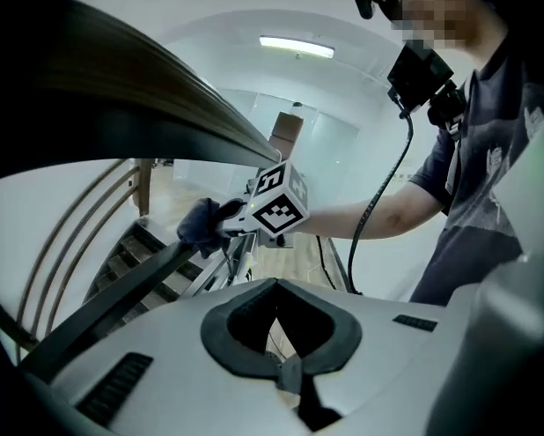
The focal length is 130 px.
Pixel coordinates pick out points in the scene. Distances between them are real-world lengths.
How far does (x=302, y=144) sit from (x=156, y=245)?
2.635 meters

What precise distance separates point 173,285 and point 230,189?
2.186 metres

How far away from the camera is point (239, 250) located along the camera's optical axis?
0.677 m

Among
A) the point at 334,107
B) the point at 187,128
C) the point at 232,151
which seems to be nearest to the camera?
the point at 187,128

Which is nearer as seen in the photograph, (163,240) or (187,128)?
(187,128)

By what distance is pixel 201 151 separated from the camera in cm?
13.4

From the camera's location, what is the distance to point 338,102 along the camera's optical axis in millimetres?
1837

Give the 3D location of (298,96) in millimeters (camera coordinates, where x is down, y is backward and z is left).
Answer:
(-2304, -1953, -495)

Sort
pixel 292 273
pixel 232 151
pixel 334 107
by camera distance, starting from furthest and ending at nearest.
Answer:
pixel 334 107, pixel 292 273, pixel 232 151

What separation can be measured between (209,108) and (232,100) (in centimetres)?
322.7

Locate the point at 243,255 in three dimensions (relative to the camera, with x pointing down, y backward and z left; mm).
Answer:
(209, -711, 158)

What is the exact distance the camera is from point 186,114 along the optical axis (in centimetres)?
8.4

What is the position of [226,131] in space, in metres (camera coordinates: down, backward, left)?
(-0.110, -0.147, 0.058)

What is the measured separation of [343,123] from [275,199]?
284.6cm

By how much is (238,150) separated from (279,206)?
0.411 ft

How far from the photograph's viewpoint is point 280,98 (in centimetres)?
202.9

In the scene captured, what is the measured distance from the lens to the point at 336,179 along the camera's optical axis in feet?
7.567

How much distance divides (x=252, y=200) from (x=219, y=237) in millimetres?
116

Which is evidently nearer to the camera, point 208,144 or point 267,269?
point 208,144

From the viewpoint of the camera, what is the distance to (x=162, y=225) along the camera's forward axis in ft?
4.086

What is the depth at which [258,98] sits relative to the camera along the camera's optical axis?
209.1 centimetres

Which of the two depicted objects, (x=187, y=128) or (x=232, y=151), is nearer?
(x=187, y=128)

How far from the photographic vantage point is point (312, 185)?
2.404 metres
